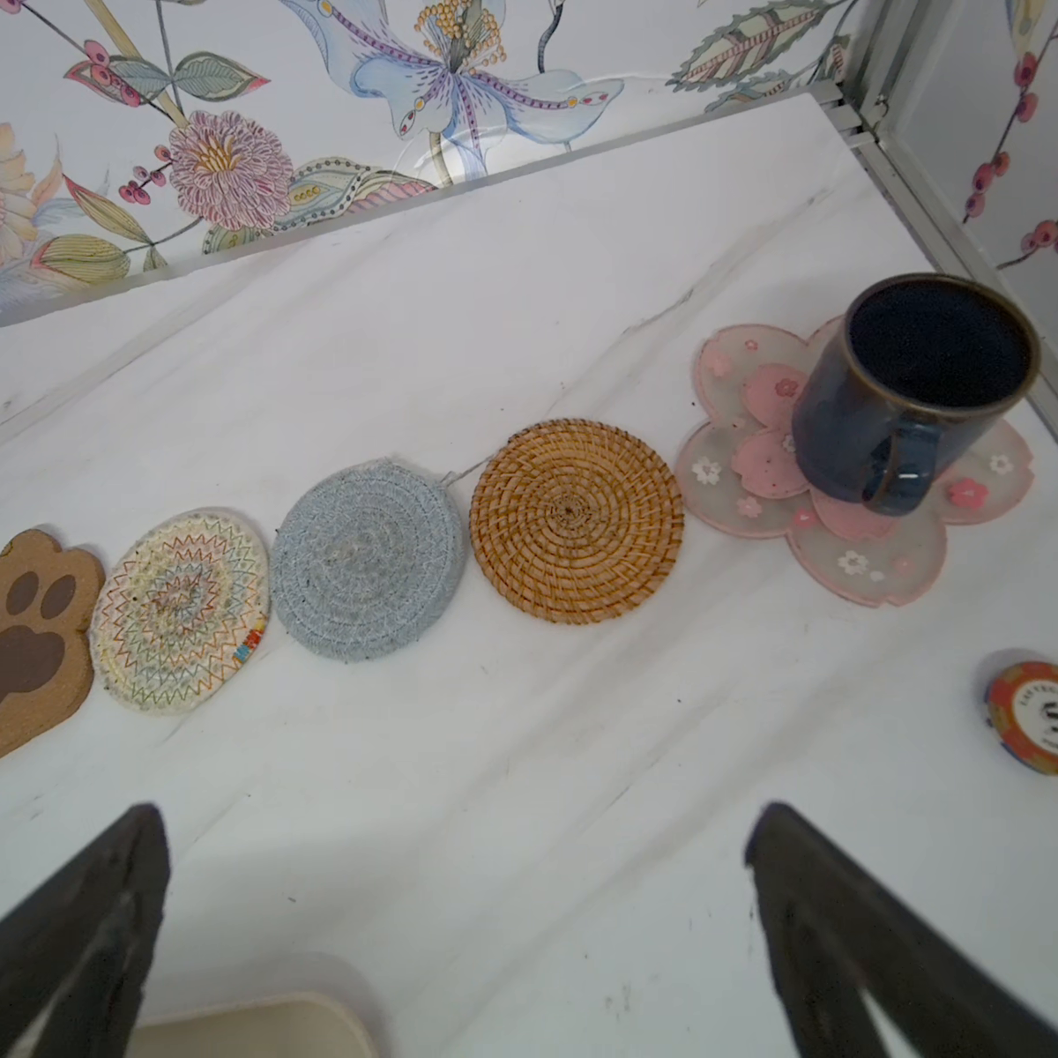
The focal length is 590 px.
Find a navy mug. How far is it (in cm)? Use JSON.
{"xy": [929, 358], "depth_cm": 25.0}
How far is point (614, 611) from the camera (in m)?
0.281
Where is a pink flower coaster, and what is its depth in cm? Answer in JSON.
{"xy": [871, 556], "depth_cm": 27.0}
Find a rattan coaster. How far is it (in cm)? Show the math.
Position in the image: (577, 516)
Opposite edges: (476, 489), (675, 555)
Size in the image = √((675 - 476)² + (555 - 489)²) = 210 px
Real size ≈ 10.5 cm
Depth = focal length · real size / size in the image = 590 · 10.5 / 210 = 29.5 cm
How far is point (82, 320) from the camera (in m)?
0.451
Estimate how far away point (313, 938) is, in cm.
25.2
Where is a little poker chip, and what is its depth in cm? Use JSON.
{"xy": [1053, 721], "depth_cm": 22.6}
